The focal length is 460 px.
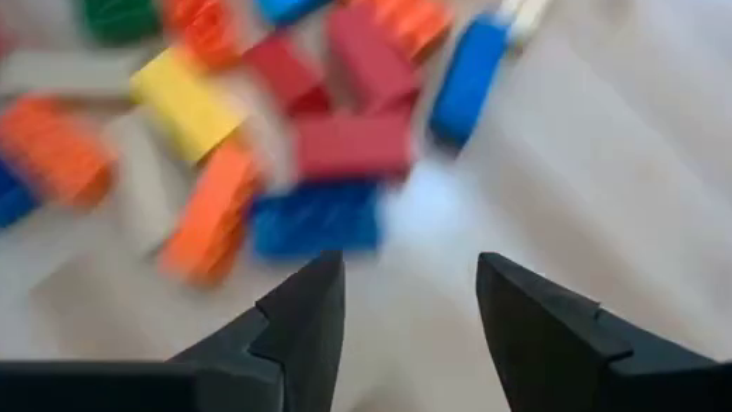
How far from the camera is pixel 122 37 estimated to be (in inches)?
10.30

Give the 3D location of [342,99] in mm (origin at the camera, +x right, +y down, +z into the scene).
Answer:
(-13, -60, 256)

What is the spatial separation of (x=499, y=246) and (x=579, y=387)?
0.180 metres

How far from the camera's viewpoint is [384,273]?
239 mm

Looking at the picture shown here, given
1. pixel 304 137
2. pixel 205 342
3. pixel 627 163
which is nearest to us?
pixel 205 342

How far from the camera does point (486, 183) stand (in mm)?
247

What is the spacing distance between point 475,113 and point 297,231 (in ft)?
0.343

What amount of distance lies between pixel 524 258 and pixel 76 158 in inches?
9.39

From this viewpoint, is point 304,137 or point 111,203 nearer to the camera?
point 304,137

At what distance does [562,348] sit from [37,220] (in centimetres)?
27.5

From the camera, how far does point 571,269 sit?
23.7 cm

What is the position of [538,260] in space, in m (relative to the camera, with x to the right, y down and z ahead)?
(0.091, 0.029, 0.238)

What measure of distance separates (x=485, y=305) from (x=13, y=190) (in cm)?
24.4

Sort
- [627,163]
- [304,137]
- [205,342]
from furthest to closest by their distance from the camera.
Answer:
[627,163], [304,137], [205,342]

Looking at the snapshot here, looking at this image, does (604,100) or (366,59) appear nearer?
(366,59)

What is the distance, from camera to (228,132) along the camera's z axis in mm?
225

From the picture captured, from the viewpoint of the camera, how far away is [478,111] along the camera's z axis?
22.3 centimetres

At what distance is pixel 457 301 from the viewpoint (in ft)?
0.771

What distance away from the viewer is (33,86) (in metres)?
0.248

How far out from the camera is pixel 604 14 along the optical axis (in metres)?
0.267

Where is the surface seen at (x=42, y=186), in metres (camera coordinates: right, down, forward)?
(-0.169, -0.010, 0.238)

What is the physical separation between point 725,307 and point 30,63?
39.6 cm
